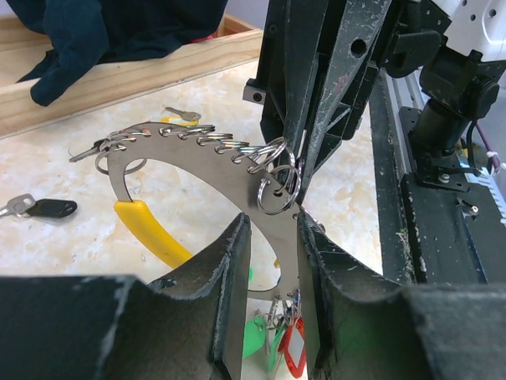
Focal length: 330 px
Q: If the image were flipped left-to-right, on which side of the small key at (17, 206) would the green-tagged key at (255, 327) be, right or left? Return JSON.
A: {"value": "left"}
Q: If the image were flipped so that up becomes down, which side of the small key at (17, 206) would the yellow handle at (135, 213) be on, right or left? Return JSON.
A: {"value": "right"}
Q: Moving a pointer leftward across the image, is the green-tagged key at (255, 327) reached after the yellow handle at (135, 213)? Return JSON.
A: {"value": "no"}
